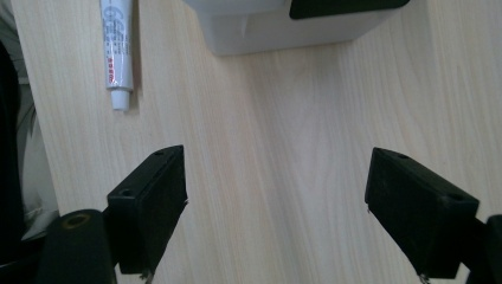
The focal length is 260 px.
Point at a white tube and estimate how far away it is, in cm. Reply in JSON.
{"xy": [124, 88], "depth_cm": 22.2}
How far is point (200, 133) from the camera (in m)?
0.248
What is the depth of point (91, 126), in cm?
23.7
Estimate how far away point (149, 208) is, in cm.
7.0
